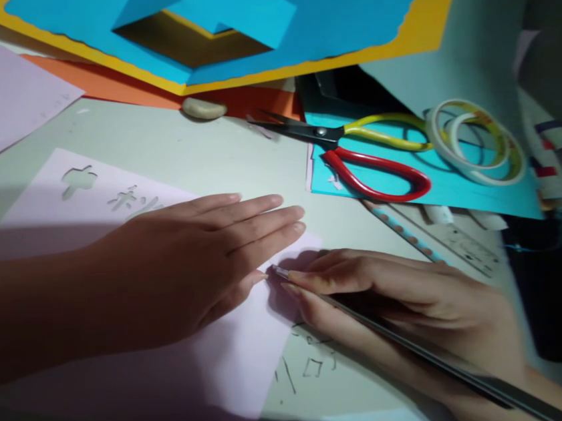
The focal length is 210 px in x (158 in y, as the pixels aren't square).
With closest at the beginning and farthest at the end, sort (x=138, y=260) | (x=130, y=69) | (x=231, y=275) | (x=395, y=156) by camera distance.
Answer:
(x=138, y=260), (x=231, y=275), (x=130, y=69), (x=395, y=156)

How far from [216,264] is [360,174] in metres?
0.16

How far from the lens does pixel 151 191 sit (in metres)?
0.13

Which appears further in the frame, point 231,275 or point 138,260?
point 231,275

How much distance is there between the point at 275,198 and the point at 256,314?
10.8cm

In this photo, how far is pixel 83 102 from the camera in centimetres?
11.8

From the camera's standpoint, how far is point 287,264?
0.535 ft

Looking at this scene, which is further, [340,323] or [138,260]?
[340,323]

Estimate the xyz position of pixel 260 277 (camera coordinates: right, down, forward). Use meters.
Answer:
(-0.014, 0.059, 0.140)

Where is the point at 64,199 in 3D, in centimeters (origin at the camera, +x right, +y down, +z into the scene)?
(-13.7, -1.0, 9.9)

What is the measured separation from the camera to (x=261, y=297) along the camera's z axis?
14.9cm

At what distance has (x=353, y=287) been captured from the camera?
12.5 centimetres

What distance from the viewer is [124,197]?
0.12 metres

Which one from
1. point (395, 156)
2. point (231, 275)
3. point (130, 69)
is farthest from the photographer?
point (395, 156)

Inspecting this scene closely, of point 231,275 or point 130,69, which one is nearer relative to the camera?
point 231,275

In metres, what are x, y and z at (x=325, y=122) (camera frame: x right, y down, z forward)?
(0.036, -0.104, 0.210)

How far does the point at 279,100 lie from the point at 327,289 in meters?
0.21

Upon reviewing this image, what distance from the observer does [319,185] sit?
7.57 inches

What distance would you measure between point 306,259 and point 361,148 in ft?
0.46

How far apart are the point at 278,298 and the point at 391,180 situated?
0.16 meters

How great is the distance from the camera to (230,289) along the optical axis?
11.3 cm

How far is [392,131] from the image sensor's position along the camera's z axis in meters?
0.23

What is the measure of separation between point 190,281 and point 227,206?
0.222ft
